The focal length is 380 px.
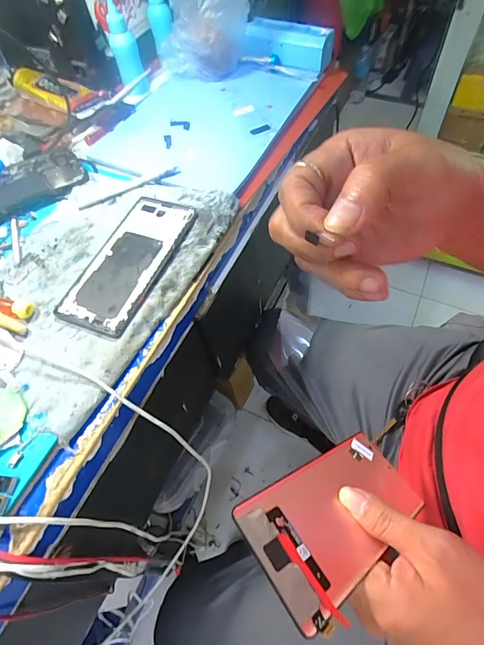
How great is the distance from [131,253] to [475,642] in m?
0.39

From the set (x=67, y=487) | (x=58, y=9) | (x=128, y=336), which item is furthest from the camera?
(x=58, y=9)

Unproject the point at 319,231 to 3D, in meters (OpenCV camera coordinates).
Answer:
(0.038, -0.044, 0.180)

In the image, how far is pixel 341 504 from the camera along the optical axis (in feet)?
0.87

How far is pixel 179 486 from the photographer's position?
0.71 meters

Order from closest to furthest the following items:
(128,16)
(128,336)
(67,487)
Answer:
1. (67,487)
2. (128,336)
3. (128,16)

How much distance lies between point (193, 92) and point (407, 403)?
1.728ft

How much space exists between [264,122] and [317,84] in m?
0.14

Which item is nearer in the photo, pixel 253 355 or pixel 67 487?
pixel 67 487

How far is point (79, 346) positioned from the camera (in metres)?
0.35

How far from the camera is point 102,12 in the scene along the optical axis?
48.5cm

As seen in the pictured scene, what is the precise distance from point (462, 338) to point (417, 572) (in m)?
0.38

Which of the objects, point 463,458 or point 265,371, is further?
point 265,371

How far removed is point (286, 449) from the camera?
1053 millimetres

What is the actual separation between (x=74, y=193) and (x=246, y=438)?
81.6 cm

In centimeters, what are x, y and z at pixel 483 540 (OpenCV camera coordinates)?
(17.6, 15.8, 27.2)

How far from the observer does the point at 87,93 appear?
0.50 m

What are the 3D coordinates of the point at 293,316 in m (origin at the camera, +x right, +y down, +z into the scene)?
(0.081, -0.010, 0.581)

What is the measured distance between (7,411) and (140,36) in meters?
0.56

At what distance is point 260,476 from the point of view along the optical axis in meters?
1.03

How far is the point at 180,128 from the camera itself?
499 mm

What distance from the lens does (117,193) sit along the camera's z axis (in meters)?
0.45

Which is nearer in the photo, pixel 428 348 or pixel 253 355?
pixel 428 348
